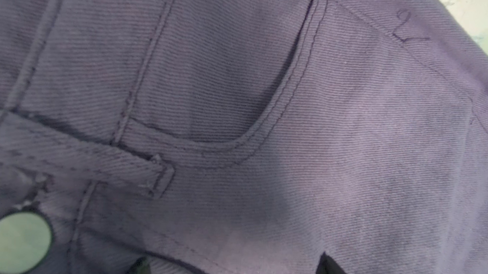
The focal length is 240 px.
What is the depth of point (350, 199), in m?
0.142
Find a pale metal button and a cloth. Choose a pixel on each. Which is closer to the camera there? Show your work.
Pale metal button: at (28, 235), depth ≈ 8.6 cm
Cloth: at (208, 57), depth ≈ 10.9 cm
Comparison: 8.6 < 10.9
Answer: pale metal button
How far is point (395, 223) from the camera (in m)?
0.150
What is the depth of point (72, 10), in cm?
8.6
